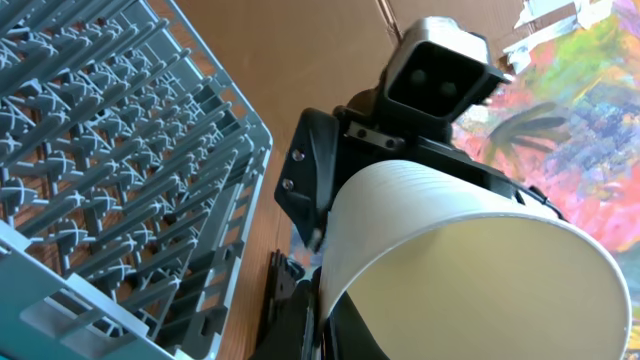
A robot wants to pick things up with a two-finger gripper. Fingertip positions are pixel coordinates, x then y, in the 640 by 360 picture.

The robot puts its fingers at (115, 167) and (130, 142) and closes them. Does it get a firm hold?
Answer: Yes

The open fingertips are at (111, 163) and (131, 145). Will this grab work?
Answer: Yes

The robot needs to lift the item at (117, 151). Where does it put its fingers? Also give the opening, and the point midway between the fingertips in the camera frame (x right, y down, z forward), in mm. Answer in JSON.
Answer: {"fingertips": [[102, 147], [138, 159]], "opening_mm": 47, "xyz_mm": [-239, -33, 387]}

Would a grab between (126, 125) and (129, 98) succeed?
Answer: Yes

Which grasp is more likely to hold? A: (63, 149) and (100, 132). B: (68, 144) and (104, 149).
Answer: A

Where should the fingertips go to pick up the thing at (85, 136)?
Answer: [[70, 155], [100, 132]]

